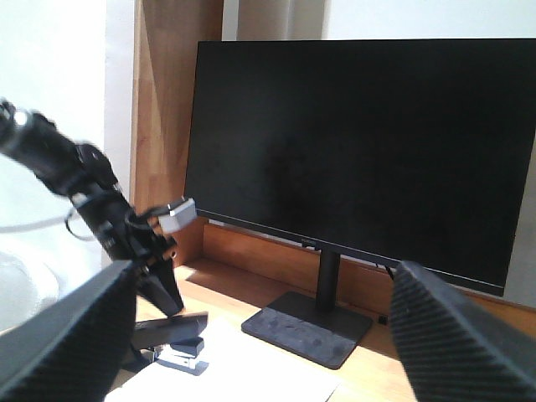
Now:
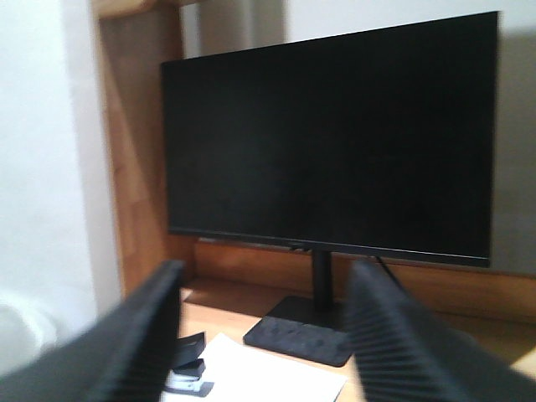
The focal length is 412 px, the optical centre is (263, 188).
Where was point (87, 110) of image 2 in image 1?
[120, 77]
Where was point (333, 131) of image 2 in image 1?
[364, 135]
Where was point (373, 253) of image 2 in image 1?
[384, 263]
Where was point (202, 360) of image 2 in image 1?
[202, 339]
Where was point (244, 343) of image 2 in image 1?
[242, 331]
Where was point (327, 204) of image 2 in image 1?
[345, 207]
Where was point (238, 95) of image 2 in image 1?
[272, 84]
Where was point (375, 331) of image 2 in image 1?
on the gripper
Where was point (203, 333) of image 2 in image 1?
[206, 313]
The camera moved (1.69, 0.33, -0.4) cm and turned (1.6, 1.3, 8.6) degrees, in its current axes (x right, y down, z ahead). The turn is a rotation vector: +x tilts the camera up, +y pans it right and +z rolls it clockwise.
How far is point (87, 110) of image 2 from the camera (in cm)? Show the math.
Match in image 1: (120, 77)
Lens distortion: small
With the camera's turn undone = (120, 77) rotated by (-1.6, -1.3, -8.6) degrees = (96, 112)
Shift in x = 96 - 87 = 9 px, too small to triangulate
Depth ≈ 77.2 cm
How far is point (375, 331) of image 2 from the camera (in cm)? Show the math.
Match in image 1: it moves with the camera, so can't triangulate
Depth ≈ 9.3 cm
